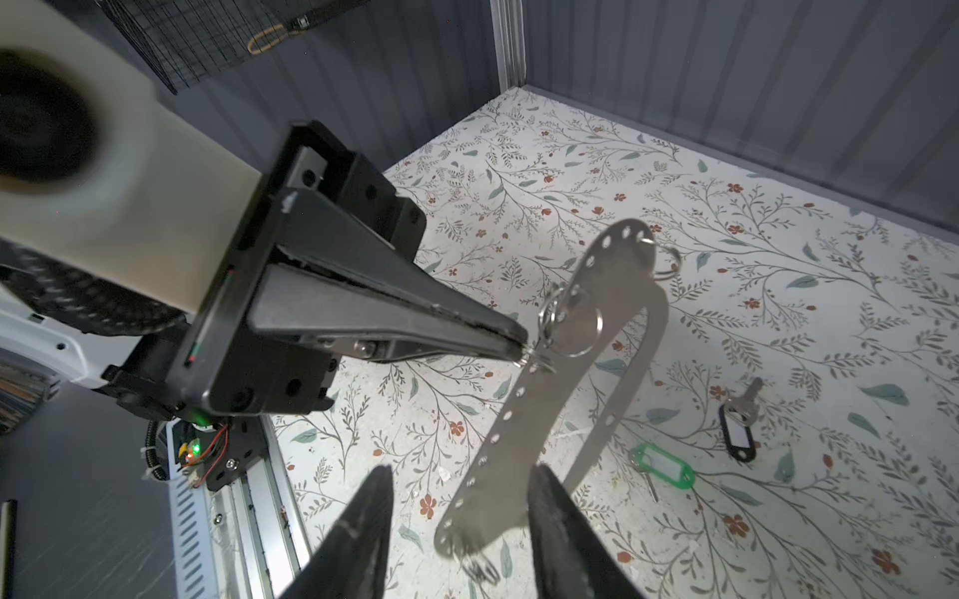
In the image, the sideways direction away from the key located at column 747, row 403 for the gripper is left.
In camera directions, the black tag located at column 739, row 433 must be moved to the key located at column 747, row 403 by 1in right, 1in up and 0in forward.
